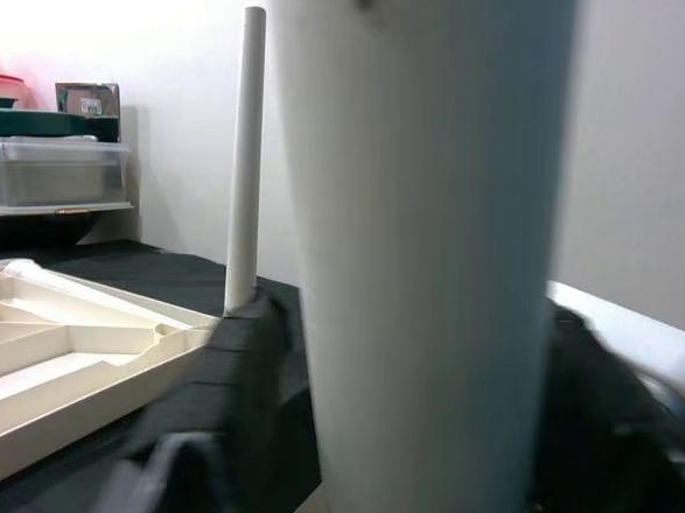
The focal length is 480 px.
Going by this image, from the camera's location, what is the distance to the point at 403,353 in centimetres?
6.1

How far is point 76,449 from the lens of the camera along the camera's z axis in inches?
16.97

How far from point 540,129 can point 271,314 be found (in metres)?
0.06

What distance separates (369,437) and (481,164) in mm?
40

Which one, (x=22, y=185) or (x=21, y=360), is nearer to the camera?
(x=21, y=360)

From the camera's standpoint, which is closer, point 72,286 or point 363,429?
point 363,429

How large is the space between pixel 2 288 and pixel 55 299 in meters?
0.10

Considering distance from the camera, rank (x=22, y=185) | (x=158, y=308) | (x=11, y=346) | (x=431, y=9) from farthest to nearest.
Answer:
1. (x=22, y=185)
2. (x=158, y=308)
3. (x=11, y=346)
4. (x=431, y=9)

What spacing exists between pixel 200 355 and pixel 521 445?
0.165 feet

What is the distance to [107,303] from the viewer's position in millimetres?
686

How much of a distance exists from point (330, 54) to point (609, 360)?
0.192ft

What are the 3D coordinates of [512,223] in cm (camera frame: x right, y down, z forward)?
(2.3, -0.4, 6.2)

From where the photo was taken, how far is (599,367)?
0.224ft

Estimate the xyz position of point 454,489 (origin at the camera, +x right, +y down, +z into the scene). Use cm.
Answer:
(1.6, 3.2, 6.6)

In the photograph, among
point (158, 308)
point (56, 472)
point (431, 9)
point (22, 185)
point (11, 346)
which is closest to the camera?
point (431, 9)

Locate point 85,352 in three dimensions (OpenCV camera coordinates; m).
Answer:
(-0.320, 0.120, 0.605)

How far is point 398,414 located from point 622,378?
33 mm

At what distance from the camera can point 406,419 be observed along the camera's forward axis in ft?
0.21

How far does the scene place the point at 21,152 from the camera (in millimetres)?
967

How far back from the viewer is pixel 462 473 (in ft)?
0.21

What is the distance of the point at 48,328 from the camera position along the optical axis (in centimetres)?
59.8

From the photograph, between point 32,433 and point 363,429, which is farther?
point 32,433

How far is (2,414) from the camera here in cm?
42.1
